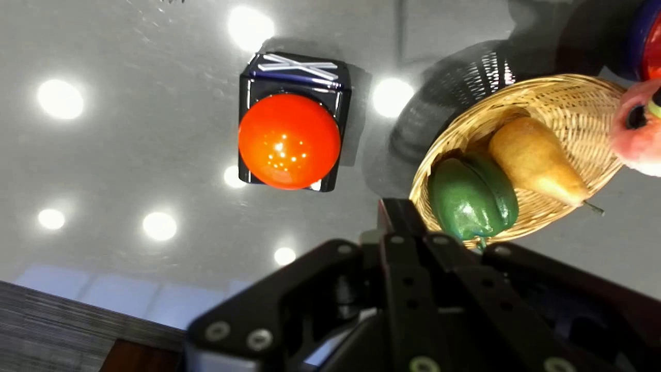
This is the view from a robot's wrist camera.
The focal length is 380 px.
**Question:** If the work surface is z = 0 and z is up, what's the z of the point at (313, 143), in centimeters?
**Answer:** It's 10.6 cm up.

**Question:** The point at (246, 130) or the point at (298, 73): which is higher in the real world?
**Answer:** The point at (246, 130) is higher.

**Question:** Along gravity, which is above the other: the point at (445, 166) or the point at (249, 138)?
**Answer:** The point at (249, 138) is higher.

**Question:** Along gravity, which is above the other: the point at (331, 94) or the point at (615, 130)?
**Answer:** It's the point at (615, 130).

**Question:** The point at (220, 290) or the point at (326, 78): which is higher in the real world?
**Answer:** The point at (326, 78) is higher.

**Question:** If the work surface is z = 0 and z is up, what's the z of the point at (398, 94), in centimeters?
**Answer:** It's 0.0 cm up.

